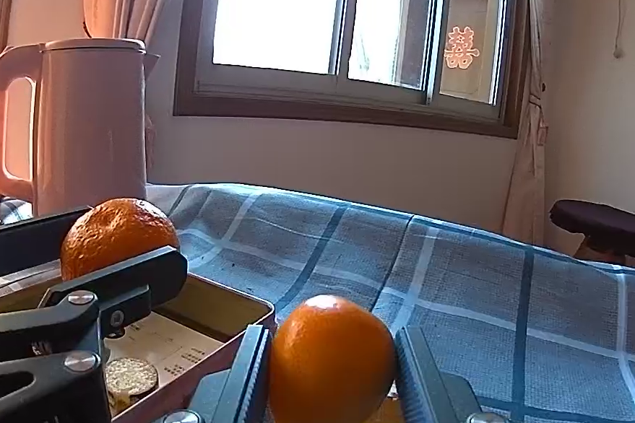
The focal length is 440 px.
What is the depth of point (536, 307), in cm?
37.3
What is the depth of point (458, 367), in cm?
31.0
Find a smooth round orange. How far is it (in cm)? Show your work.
Location: (334, 359)
Opposite edges: (272, 344), (383, 399)
Apparent span = √((383 − 272)² + (399 − 344)²) = 124 px
Physical span ≈ 3.1 cm
Depth = focal length × physical span ÷ apparent span = 440 × 3.1 ÷ 124 = 11.0 cm
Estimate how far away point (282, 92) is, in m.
1.384
